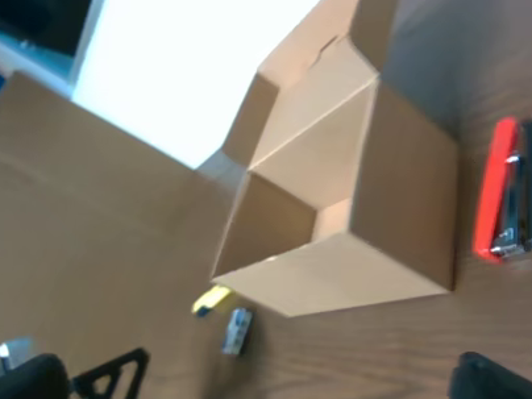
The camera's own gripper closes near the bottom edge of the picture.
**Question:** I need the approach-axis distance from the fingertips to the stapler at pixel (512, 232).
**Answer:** 167 mm

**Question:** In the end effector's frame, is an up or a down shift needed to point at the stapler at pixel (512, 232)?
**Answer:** down

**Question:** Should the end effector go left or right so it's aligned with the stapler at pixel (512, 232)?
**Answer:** right

